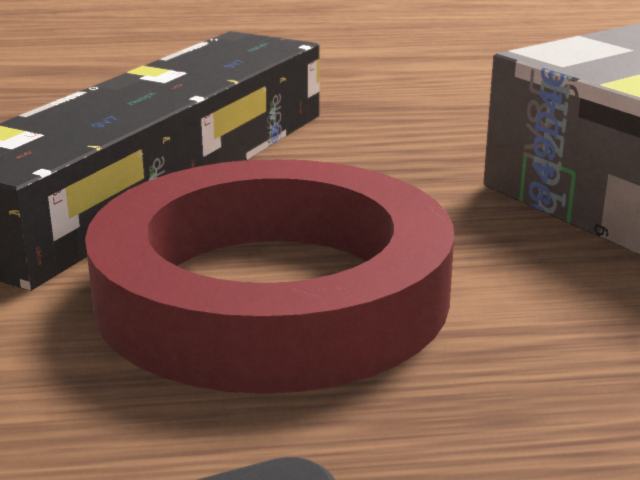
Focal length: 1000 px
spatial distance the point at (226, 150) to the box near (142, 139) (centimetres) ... 5.8
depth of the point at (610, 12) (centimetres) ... 67.4
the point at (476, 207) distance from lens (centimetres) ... 37.9
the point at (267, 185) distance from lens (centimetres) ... 34.3
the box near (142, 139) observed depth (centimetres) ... 35.4
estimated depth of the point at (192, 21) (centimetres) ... 65.0
